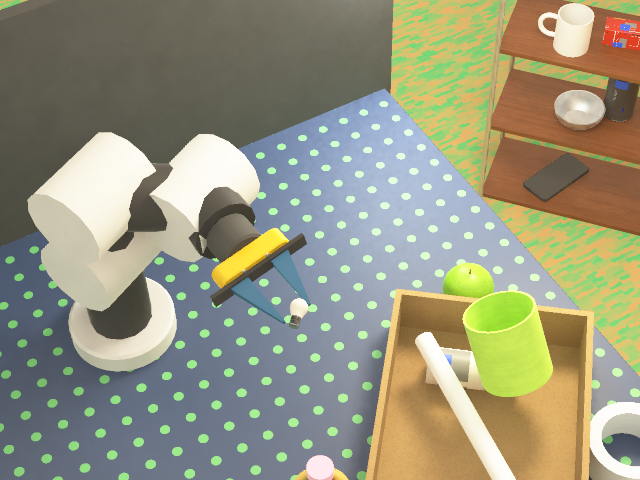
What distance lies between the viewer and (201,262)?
1785mm

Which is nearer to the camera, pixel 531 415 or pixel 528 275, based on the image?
pixel 531 415

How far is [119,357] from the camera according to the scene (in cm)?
164.1

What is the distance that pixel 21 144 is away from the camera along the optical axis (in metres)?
1.699

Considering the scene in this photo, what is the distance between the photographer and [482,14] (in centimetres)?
323.3

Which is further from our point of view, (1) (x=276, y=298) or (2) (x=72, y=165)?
(1) (x=276, y=298)

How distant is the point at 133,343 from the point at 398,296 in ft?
1.175

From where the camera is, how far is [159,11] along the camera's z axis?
5.454 feet

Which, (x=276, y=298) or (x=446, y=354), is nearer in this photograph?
(x=446, y=354)

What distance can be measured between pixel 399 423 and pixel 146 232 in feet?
1.334

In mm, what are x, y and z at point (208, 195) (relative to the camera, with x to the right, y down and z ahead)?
(-133, -53, 1485)

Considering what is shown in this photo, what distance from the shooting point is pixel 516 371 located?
4.944 ft

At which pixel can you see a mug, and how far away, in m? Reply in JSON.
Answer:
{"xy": [509, 349], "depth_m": 1.492}

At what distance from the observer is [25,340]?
1703 millimetres

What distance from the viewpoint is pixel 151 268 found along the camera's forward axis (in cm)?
177.9

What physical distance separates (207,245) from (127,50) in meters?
0.349

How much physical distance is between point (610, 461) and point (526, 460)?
0.108 meters

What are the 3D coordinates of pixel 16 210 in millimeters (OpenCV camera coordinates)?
(-435, -42, 1779)
